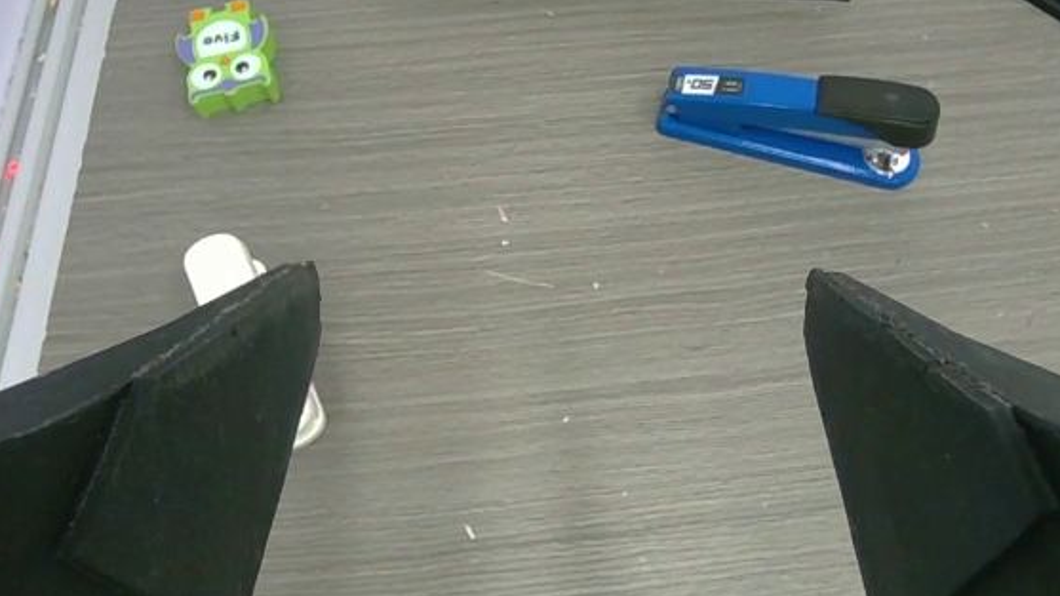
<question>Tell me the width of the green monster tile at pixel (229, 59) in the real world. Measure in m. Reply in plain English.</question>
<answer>Edge to edge, the green monster tile at pixel (229, 59) spans 0.053 meters.</answer>
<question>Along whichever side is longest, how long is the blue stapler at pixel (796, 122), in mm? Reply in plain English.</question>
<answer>The estimate for the length of the blue stapler at pixel (796, 122) is 142 millimeters.</answer>
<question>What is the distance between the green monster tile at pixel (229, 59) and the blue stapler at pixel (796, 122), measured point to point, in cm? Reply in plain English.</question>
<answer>The Euclidean distance from the green monster tile at pixel (229, 59) to the blue stapler at pixel (796, 122) measures 33.1 centimeters.</answer>
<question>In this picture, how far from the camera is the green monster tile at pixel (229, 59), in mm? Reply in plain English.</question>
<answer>In camera coordinates, the green monster tile at pixel (229, 59) has a depth of 487 millimeters.</answer>
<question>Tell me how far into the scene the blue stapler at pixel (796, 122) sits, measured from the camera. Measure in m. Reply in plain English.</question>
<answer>Measured from the camera, the blue stapler at pixel (796, 122) is 0.449 meters away.</answer>
